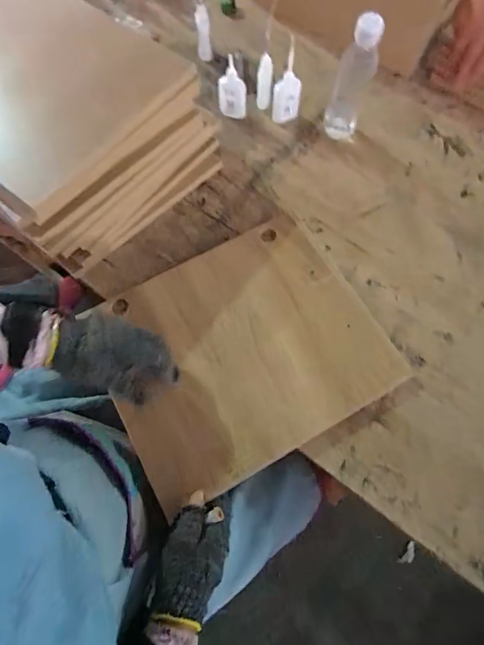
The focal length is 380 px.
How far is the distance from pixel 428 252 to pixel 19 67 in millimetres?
652

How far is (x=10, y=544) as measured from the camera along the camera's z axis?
0.736 feet

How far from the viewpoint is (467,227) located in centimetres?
58.9

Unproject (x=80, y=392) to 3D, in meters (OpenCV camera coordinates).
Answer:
(-0.235, 0.102, 0.552)

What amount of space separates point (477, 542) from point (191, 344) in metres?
0.421

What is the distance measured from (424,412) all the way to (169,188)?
0.491 m

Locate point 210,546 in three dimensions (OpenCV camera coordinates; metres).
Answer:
(-0.034, 0.245, 0.414)

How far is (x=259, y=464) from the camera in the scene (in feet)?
1.512

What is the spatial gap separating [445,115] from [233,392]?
60.4 centimetres

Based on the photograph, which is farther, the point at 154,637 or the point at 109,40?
the point at 109,40

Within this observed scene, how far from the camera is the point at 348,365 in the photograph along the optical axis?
505 millimetres

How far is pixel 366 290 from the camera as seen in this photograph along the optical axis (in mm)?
555

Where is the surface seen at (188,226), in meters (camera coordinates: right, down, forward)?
(-0.085, -0.152, 0.598)

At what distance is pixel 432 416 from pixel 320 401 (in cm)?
15.0

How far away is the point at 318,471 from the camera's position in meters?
0.537

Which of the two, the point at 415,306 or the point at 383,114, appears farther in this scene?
the point at 383,114

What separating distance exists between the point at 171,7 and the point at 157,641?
1.033m

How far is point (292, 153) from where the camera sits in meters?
0.638

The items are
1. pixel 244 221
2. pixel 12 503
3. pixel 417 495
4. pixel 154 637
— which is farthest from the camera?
pixel 244 221

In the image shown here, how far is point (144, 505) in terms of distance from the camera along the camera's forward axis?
45.3 cm

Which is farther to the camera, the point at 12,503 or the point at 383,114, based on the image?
the point at 383,114

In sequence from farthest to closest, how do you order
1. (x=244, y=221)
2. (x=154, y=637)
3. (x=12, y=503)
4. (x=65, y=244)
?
(x=244, y=221) > (x=65, y=244) > (x=154, y=637) > (x=12, y=503)

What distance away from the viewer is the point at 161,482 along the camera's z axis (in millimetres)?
457
